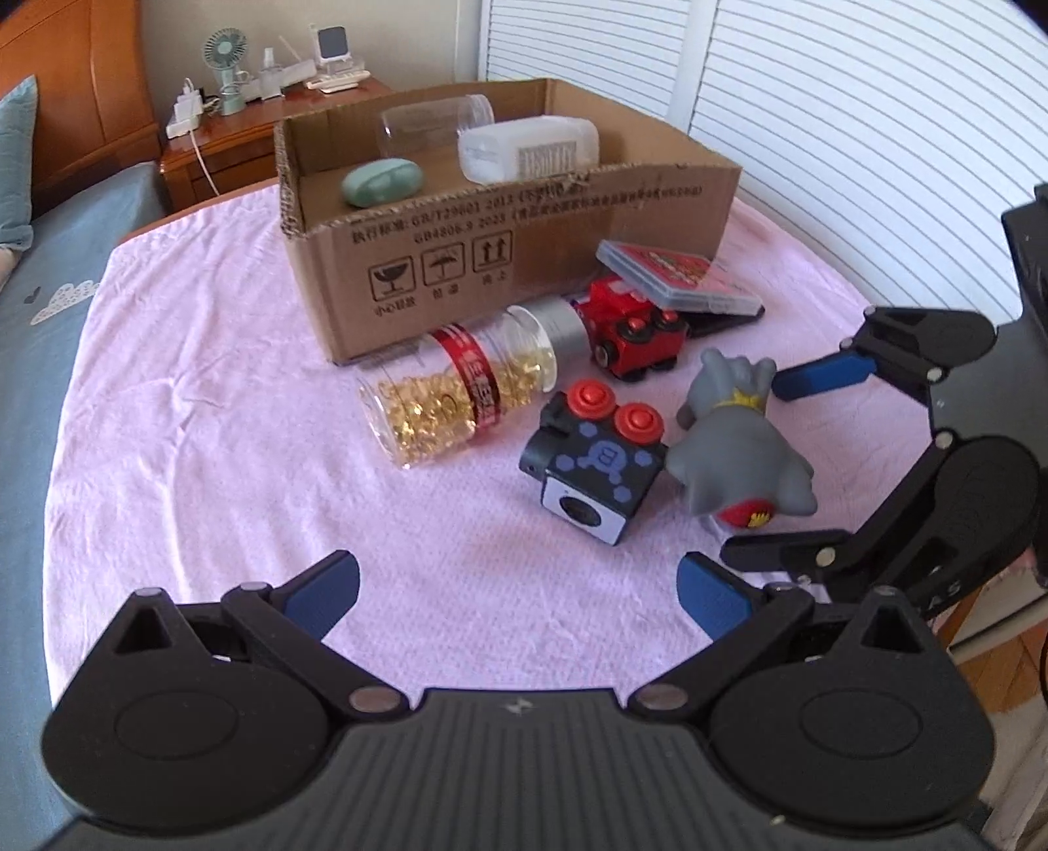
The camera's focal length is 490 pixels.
Is the sign of range_to(the white plastic bottle at column 540, row 146) minus range_to(the black cube toy at column 595, row 453) negative or positive?
Answer: Positive.
If this photo were printed across a two-page spread, which page would the grey elephant toy at column 740, row 470 be on, left or right?
Answer: Right.
Suppose the photo fades out column by column, beginning on the left. Is the grey elephant toy at column 740, row 470 gone before the middle of the picture?
Answer: No.
Suppose you list the objects from nearest to farthest relative to the camera. Is the white plastic bottle at column 540, row 146 listed later than the black cube toy at column 595, row 453?
Answer: Yes.
